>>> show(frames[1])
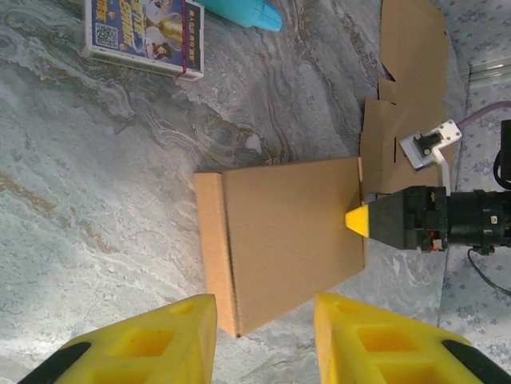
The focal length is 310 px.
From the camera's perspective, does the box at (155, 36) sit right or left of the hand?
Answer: Left.
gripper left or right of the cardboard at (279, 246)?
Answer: Left.
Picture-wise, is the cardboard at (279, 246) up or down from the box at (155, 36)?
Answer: Down.
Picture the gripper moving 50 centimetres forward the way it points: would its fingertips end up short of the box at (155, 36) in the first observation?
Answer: No.
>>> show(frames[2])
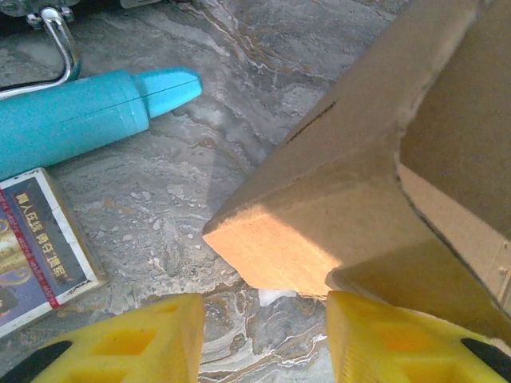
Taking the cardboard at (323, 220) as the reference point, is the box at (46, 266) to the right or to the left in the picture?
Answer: Left.
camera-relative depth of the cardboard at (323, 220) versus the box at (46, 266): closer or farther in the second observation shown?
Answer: Closer.
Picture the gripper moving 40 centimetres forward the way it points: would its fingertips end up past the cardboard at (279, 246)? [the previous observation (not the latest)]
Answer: Yes.
